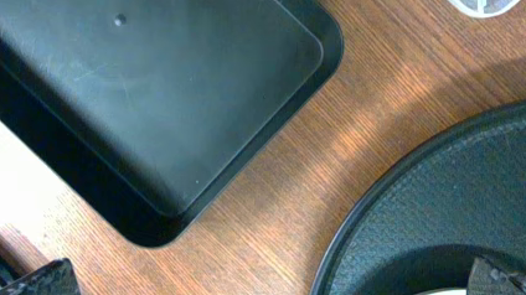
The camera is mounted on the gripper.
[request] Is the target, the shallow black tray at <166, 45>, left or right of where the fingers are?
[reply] Left, that's it.
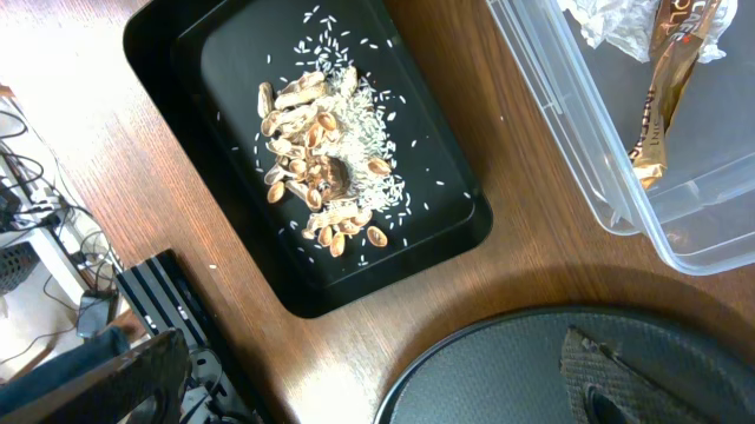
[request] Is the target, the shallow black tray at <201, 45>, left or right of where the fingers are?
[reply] Left, that's it.
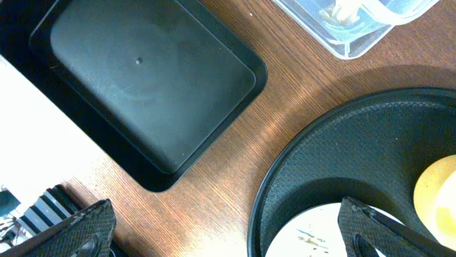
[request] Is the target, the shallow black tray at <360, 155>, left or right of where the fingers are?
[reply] Right, that's it.
